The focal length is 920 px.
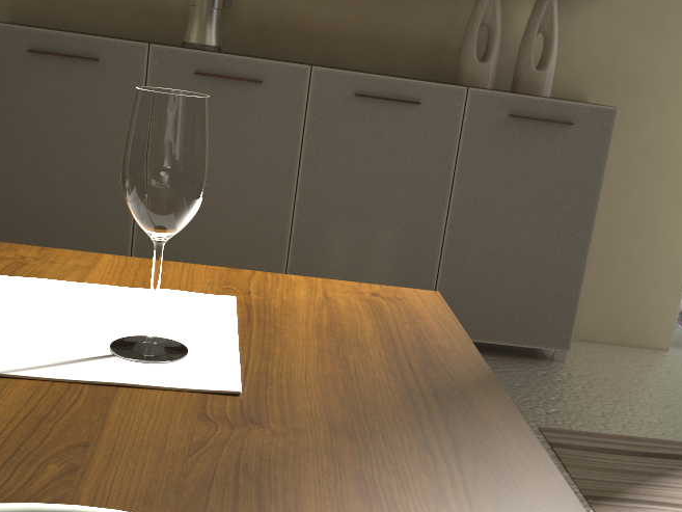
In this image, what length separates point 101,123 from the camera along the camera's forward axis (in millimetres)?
3318

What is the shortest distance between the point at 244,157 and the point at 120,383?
8.80 ft

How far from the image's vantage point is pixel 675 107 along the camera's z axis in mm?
3804

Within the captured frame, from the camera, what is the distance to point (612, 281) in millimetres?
3958

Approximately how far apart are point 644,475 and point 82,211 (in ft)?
6.96

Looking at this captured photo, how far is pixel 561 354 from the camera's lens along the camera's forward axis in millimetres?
3671

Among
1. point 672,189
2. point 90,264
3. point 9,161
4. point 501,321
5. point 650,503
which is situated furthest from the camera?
point 672,189

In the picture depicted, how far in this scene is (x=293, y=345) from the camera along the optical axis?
911mm

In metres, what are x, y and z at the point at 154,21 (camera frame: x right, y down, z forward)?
(-0.72, -0.91, 3.58)

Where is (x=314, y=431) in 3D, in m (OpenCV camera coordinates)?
(-0.02, 0.14, 0.71)

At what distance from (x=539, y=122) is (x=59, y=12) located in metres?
1.87

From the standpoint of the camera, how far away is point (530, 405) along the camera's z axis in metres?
3.14

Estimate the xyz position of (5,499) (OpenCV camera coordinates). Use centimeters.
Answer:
(-20, 15, 55)

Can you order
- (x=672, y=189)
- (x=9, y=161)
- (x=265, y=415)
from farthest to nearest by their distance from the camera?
(x=672, y=189), (x=9, y=161), (x=265, y=415)

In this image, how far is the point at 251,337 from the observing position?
92 centimetres

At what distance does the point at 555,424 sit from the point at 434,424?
236 cm

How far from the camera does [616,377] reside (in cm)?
357

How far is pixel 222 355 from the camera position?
2.76 ft

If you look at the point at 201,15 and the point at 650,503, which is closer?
the point at 650,503

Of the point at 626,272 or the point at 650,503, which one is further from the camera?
the point at 626,272

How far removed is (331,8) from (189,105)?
9.78ft

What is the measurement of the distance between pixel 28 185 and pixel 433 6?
5.55 feet

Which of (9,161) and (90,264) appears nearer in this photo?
(90,264)
